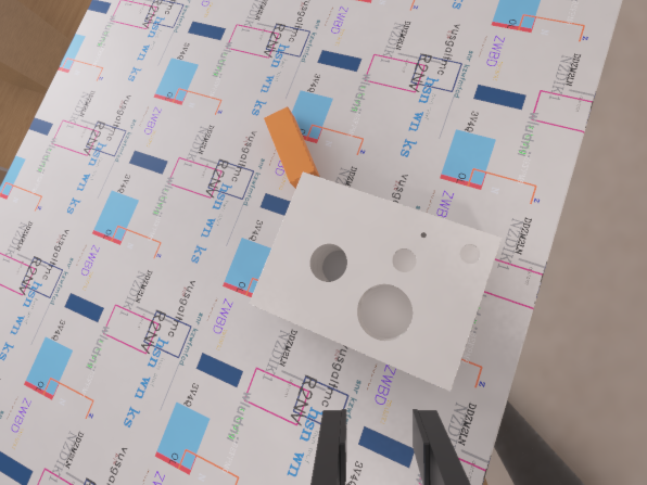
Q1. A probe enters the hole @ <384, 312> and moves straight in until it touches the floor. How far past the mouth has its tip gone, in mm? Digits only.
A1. 24

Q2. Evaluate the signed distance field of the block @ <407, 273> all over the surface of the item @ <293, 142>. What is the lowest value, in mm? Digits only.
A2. 6

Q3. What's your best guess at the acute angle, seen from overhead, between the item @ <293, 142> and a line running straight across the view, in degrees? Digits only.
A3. 68

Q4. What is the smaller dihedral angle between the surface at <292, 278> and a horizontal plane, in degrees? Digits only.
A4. 0

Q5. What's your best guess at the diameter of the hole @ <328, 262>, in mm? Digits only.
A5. 38

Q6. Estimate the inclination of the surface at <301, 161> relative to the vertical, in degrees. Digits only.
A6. 90

